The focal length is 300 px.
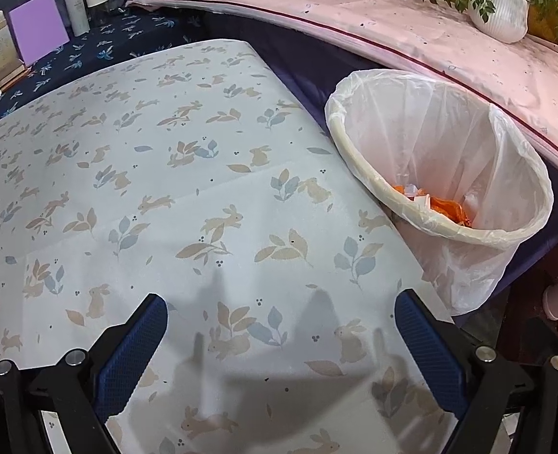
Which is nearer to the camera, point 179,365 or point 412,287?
point 179,365

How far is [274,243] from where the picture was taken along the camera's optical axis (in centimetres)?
19.0

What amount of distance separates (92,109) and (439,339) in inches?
15.50

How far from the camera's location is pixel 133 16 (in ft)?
2.24

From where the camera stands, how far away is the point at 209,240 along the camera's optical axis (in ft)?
0.63

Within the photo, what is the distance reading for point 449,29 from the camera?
0.42 meters

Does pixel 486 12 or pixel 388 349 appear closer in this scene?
pixel 388 349

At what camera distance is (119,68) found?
0.36 meters

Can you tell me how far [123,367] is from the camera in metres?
0.07

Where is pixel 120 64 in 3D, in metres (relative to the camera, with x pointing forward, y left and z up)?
(0.371, 0.253, 0.253)

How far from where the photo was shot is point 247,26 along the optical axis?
625mm

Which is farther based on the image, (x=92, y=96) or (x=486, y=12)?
(x=486, y=12)

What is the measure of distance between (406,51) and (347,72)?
232 millimetres

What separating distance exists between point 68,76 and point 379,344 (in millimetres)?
718

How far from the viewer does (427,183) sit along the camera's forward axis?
16.02 inches

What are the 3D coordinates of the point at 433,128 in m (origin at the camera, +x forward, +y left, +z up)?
(0.349, -0.211, 0.130)

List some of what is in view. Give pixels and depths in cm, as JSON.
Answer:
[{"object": "table", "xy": [161, 204], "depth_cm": 20.9}]

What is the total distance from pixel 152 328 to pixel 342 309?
0.11 meters
